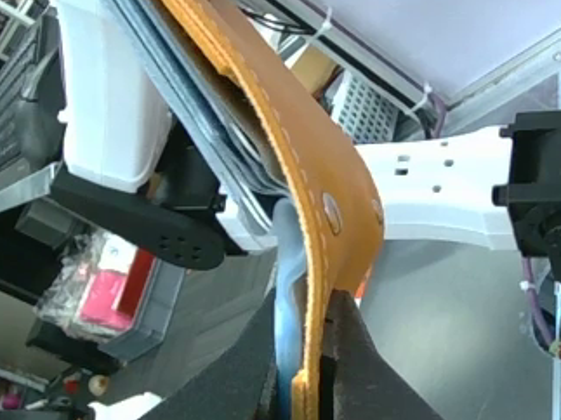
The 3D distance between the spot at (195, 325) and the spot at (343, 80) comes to 260 centimeters.
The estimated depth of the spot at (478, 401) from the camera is 57 centimeters.
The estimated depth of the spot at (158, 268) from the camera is 371 centimeters.
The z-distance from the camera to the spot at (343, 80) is 81 centimeters.
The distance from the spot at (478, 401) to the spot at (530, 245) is 19 centimeters.
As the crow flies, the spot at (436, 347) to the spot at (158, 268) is 316 centimeters.
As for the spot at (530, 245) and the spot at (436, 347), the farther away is the spot at (436, 347).
